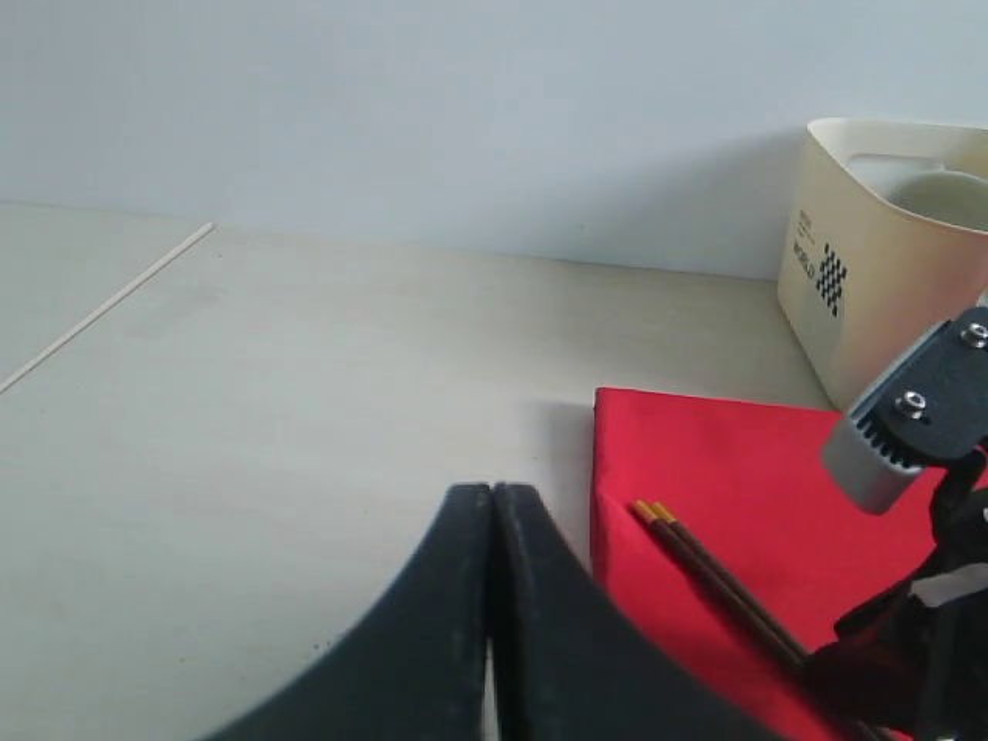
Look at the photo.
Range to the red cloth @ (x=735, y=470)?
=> 0.429 meters.
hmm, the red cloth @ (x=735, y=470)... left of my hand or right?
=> Right.
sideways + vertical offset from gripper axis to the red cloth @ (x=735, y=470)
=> Right: 0.136 meters / down: 0.149 meters.
